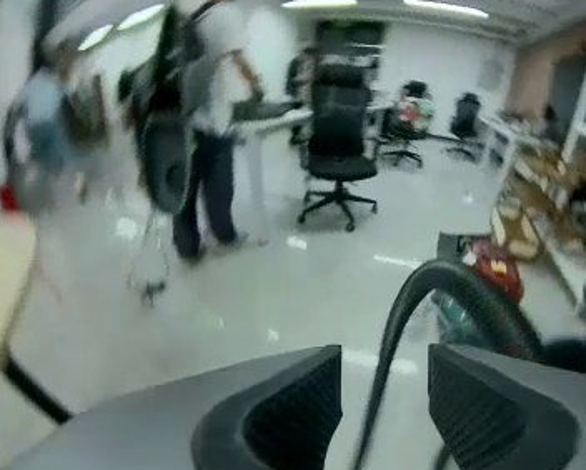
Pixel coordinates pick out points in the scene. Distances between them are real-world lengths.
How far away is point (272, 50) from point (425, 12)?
3145 millimetres

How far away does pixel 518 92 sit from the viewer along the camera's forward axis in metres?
3.004

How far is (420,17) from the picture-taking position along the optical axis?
3.762m

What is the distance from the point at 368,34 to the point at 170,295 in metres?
6.202

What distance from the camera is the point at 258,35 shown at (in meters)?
4.008

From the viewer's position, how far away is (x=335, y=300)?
1324mm

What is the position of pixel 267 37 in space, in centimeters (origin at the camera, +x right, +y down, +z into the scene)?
(-73.4, -358.8, 415.3)

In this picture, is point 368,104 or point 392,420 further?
point 368,104

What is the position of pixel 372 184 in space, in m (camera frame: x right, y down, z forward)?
(0.836, -0.561, 2.627)

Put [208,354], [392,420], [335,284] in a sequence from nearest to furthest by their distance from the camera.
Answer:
[392,420]
[208,354]
[335,284]

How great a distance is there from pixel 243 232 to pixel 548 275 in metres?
2.239

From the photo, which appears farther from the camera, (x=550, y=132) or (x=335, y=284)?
(x=550, y=132)

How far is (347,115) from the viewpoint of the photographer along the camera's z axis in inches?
75.74

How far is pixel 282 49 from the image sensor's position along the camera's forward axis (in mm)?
4526

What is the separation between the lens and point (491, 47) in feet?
11.400

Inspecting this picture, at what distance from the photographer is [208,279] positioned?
160.3cm

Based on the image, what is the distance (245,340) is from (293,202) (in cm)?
142.8

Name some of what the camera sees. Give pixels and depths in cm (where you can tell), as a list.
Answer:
- blurred standing person (212, 115)
- black office chair (338, 132): 197.5 cm
